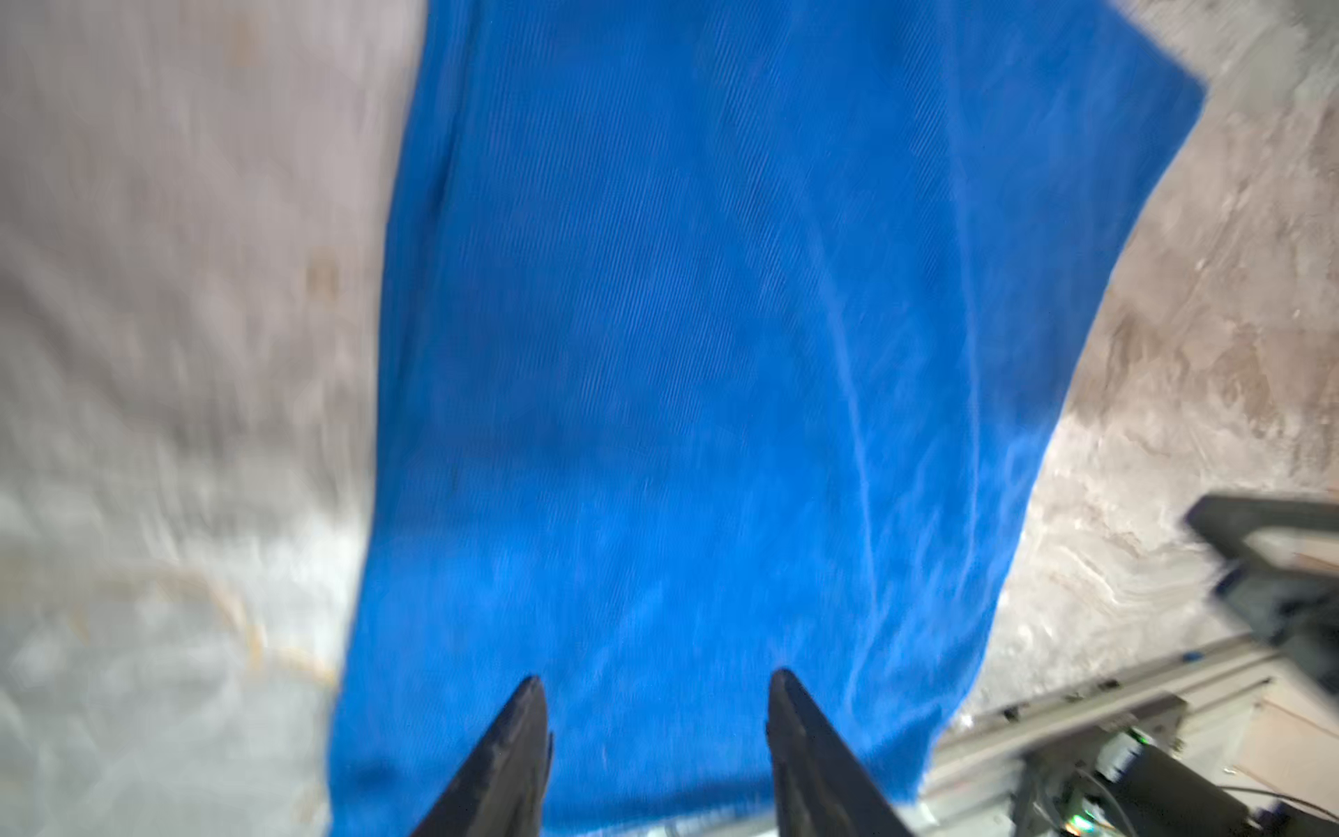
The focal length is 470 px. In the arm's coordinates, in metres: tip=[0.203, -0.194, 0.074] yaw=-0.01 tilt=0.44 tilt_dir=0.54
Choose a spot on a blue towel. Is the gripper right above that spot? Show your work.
Blue towel: pixel (755, 236)
Spot straight below the gripper: (579, 558)
Error right in the picture ≈ 0.055 m
Error up in the picture ≈ 0.092 m
Picture right, in the arm's axes = (cos(yaw), sin(yaw)) = (cos(-0.01), sin(-0.01)) = (1.000, -0.010)
Picture up, in the arm's axes = (-sin(yaw), cos(yaw)) = (0.010, 1.000)
Move = error right · picture right + error up · picture up = 0.055 · (1.000, -0.010) + 0.092 · (0.010, 1.000) = (0.056, 0.091) m
Target = tip + move = (0.203, -0.194) + (0.056, 0.091) = (0.259, -0.103) m
Length of the move = √(0.056² + 0.091²) = 0.107 m
Lined up (within 0.02 m)? 0.107 ≥ 0.02, so no
